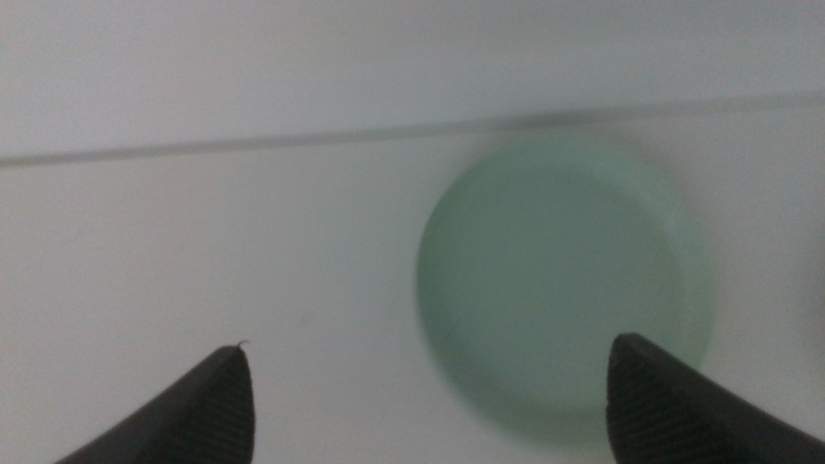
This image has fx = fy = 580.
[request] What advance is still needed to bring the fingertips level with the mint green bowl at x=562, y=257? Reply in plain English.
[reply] Projected onto the approach axis, the distance from the fingertips to the mint green bowl comes to 24.5 cm.
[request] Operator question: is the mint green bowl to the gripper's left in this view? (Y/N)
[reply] N
